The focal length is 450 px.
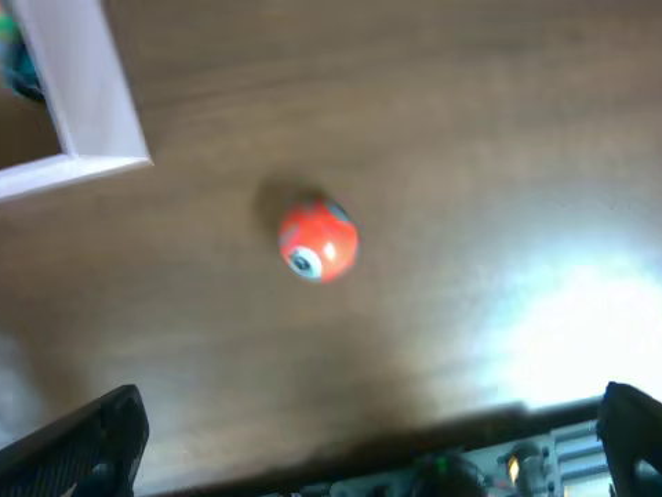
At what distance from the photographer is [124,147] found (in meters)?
0.331

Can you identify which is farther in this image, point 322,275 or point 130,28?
point 130,28

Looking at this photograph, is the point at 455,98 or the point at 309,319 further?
the point at 309,319

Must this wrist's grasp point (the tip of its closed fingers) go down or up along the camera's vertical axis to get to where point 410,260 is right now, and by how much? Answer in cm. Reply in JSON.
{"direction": "up", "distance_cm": 2.5}

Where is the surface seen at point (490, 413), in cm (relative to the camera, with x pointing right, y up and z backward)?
(14.5, -15.0, -39.7)

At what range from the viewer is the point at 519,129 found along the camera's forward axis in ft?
1.154

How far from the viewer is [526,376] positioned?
389mm

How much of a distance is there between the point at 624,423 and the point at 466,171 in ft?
0.994

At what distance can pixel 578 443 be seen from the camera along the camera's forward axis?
361 millimetres

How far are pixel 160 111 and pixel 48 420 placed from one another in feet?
0.955

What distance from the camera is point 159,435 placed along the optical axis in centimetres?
41.2

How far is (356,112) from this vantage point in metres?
0.356

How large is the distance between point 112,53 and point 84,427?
1.132 feet

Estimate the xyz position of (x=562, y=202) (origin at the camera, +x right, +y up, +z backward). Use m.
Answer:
(0.193, 0.039, -0.360)

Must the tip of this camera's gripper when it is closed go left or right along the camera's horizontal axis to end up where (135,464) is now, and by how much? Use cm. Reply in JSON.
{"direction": "left", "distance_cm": 4.8}

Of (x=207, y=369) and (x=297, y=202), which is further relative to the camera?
(x=207, y=369)

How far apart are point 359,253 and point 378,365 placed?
0.102 metres

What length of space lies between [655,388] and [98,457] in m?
0.462

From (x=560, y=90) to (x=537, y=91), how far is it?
0.019 m

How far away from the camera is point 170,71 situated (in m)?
0.357

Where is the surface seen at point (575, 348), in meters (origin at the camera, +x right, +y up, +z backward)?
(0.218, -0.089, -0.382)

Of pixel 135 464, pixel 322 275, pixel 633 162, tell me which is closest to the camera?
pixel 135 464

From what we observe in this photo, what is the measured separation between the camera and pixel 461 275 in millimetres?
375

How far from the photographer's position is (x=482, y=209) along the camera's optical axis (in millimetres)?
364

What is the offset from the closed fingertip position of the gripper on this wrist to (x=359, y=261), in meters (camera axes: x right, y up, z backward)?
(0.018, 0.023, -0.282)

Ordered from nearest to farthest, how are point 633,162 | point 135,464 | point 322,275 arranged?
1. point 135,464
2. point 322,275
3. point 633,162

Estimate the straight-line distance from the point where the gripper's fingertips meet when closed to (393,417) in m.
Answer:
0.332
